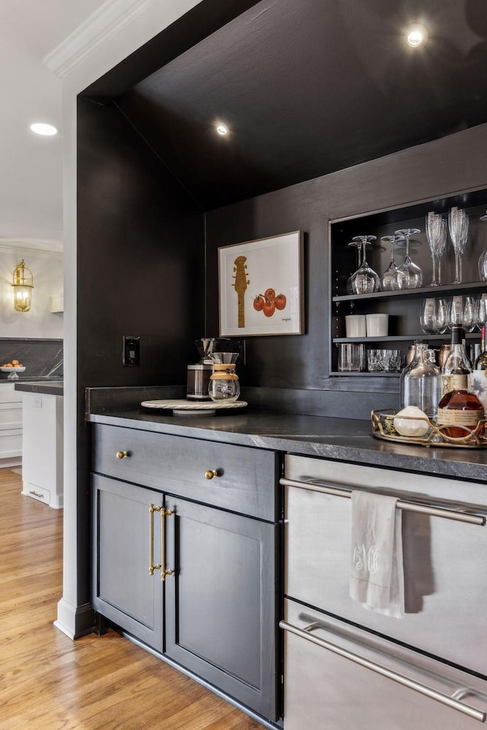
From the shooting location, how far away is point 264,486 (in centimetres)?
143

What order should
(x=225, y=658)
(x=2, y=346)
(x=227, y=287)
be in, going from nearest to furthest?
(x=225, y=658) → (x=227, y=287) → (x=2, y=346)

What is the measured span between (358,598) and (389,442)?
1.25 feet

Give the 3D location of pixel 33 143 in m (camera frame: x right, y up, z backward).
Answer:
(-1.25, 1.32, -3.11)

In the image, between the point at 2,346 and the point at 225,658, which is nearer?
the point at 225,658

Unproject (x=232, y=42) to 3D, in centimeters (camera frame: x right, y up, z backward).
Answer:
(-4, 109, -177)

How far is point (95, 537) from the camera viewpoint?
6.79 ft

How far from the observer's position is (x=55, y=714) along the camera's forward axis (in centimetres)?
158

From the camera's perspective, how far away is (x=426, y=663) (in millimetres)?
1119

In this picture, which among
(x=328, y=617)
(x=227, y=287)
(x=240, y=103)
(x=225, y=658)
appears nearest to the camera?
(x=328, y=617)

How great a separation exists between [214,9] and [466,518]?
1.62 m

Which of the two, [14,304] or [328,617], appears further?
[14,304]

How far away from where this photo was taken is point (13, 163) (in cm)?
348

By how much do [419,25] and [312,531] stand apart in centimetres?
144

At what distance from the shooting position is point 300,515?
1.36 meters

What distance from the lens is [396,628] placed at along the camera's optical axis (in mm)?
1159

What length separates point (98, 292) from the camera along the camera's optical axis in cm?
214

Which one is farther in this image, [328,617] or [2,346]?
[2,346]

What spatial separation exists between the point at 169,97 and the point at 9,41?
67 centimetres

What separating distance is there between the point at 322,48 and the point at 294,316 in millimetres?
944

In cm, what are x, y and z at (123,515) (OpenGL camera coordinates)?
(-44, -56, -193)

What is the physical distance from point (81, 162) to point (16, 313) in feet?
15.2

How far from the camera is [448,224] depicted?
5.73ft
